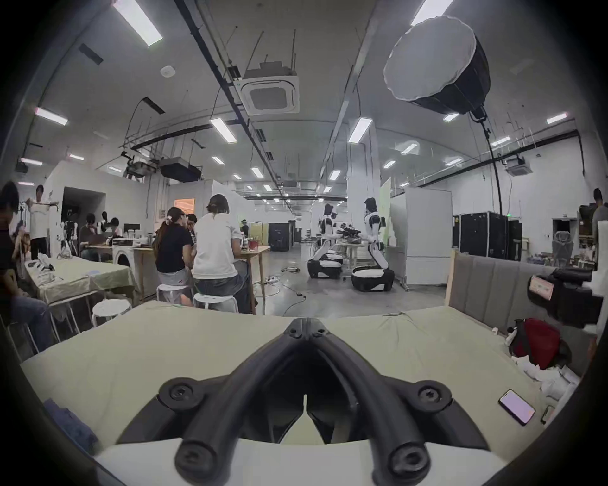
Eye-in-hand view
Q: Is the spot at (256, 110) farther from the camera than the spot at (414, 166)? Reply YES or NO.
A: NO
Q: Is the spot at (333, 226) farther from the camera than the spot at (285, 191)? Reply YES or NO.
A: NO
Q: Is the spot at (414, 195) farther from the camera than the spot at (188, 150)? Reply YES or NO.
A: NO
